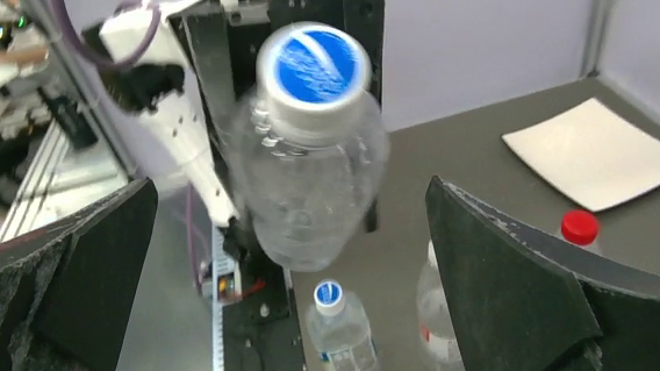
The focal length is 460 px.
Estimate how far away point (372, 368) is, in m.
0.534
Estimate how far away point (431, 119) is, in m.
1.017
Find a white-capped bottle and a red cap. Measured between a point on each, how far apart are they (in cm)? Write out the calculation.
White-capped bottle: at (338, 323), depth ~ 47.3 cm
Red cap: at (580, 227), depth ~ 43.5 cm
Difference in the image plane ~ 25.5 cm
Depth difference = 47.3 - 43.5 = 3.8 cm
Straight-line distance = sqrt(difference in the image plane**2 + depth difference**2) = sqrt(25.5**2 + 3.8**2) = 25.8 cm
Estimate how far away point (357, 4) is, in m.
0.237
